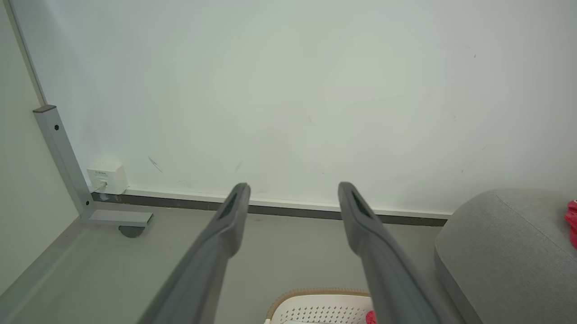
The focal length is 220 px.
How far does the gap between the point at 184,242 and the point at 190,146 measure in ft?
0.970

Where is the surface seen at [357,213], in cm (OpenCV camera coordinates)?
(2.6, 1.6, 8.5)

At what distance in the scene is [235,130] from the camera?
0.644m

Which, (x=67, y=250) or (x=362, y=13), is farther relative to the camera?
(x=67, y=250)

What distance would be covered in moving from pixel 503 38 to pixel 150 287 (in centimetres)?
110.8

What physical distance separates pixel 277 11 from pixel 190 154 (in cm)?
45.8

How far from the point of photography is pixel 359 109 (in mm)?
624

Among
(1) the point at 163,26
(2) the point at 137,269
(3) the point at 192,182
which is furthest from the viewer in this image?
(3) the point at 192,182

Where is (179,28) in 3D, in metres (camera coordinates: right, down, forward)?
(-0.260, -0.343, 0.506)

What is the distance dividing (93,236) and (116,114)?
1.227 feet

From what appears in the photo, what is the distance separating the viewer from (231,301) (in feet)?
1.786

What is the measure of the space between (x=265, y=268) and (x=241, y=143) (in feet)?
1.238

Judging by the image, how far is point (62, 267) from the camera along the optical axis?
542 millimetres

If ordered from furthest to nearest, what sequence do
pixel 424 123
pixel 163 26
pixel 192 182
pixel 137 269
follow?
pixel 192 182
pixel 424 123
pixel 137 269
pixel 163 26

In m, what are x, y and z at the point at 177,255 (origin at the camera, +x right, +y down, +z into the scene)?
(-0.324, 0.242, 0.629)

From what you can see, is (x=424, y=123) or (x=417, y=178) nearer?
(x=424, y=123)

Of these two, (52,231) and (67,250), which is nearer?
(52,231)

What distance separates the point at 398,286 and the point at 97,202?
938mm

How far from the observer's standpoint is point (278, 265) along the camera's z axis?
0.649m

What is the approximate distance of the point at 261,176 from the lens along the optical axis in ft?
2.401

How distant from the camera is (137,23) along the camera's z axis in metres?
0.497

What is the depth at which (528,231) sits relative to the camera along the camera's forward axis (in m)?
0.414

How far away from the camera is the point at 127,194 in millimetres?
720
